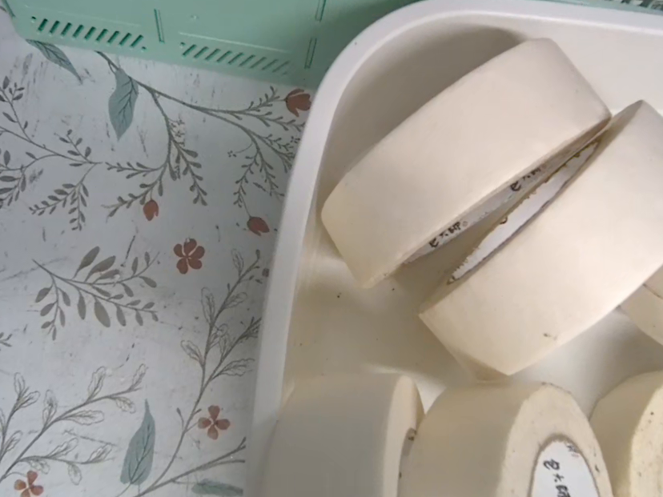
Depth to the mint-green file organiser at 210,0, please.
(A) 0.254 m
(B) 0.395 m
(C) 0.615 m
(A)
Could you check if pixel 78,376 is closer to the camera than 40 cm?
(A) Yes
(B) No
(A)
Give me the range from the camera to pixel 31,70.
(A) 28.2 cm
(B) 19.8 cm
(A)
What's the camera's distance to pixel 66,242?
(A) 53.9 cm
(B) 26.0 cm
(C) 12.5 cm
(B)
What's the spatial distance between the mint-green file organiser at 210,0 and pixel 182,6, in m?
0.016 m
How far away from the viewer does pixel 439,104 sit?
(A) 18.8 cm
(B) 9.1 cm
(A)
